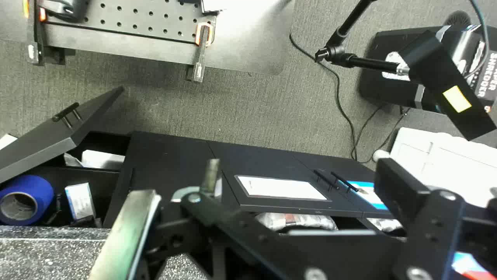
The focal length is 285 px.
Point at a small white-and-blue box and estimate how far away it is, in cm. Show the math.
Pixel: (80, 201)
Edges: (75, 184), (84, 221)
Size in pixels = √((84 - 75)² + (221 - 184)²) = 38 px
Real size ≈ 11.4 cm
Depth = focal length · real size / size in pixels = 285 · 11.4 / 38 = 85.5 cm
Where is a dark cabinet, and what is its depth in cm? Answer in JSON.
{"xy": [263, 155], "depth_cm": 116.5}
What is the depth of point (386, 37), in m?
1.309
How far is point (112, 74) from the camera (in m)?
1.155
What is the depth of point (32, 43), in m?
0.446
